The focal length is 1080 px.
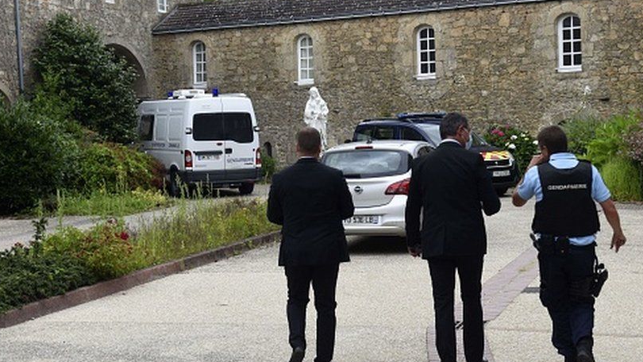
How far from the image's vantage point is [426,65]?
30.2 meters

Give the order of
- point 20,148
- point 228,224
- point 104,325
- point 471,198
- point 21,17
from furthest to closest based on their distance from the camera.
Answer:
point 21,17
point 20,148
point 228,224
point 104,325
point 471,198

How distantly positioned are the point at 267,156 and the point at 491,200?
80.8ft

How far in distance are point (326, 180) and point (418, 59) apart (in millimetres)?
23201

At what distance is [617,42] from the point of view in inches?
1079

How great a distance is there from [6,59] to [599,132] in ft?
44.9

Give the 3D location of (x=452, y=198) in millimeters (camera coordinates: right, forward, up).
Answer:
(838, 6935, -109)

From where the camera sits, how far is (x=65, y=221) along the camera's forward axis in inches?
767

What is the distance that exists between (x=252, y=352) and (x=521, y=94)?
21.7 metres

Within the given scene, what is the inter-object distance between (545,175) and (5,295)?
17.7 ft

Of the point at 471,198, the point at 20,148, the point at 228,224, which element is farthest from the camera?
the point at 20,148

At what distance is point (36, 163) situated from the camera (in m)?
21.6

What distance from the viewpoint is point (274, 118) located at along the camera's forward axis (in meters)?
32.2

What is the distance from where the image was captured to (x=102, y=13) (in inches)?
1152

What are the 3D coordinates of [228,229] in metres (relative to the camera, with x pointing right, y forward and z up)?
(-1.35, 15.60, -0.69)

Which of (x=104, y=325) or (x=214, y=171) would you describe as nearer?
(x=104, y=325)

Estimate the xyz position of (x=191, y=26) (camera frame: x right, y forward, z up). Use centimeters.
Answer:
(-393, 3261, 468)

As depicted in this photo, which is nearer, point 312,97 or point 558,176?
point 558,176

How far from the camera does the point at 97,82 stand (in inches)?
1063

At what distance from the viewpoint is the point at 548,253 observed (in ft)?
23.0

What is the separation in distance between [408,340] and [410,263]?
15.8 ft

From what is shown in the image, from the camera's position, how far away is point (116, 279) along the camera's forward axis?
11.7 metres

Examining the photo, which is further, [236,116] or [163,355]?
[236,116]
